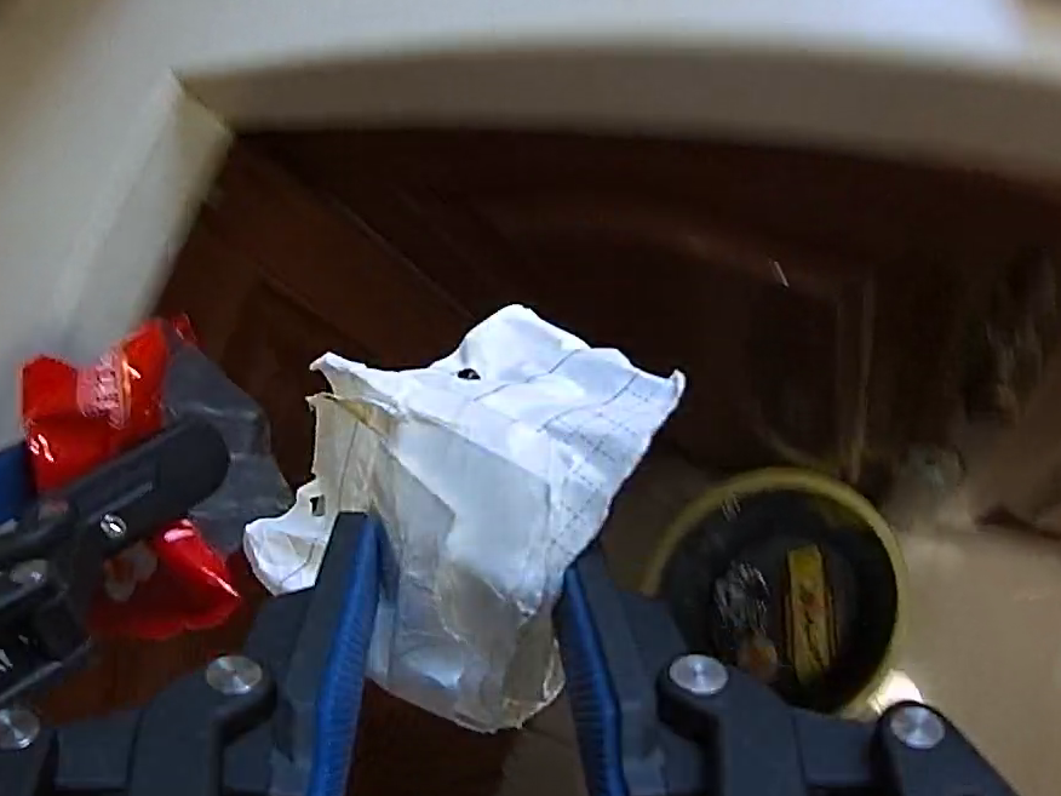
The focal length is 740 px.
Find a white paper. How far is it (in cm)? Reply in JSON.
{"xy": [489, 459], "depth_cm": 11.0}
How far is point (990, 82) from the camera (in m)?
0.126
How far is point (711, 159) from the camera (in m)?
0.213
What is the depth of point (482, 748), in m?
0.703
